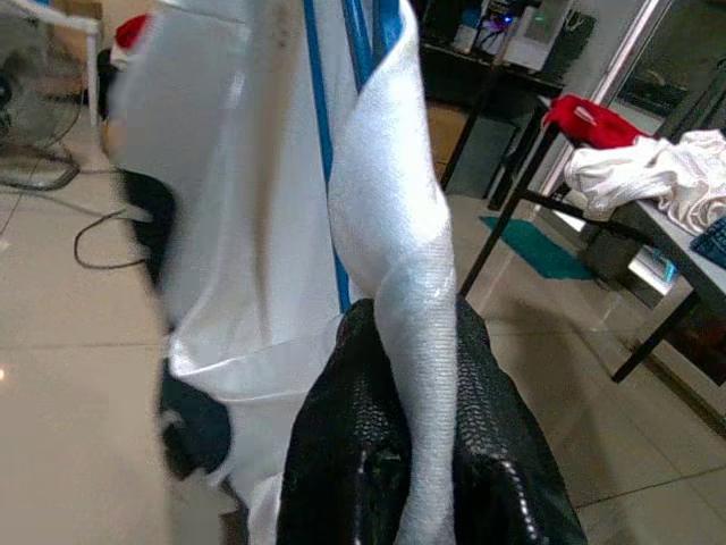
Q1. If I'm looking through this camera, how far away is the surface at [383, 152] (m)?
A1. About 0.064 m

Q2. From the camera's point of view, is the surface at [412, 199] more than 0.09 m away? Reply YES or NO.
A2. NO

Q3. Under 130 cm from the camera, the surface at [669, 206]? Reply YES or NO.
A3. YES

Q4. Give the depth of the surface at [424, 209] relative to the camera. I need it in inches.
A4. About 2.4 in

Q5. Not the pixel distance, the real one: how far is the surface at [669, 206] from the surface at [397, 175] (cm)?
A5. About 64.2 cm

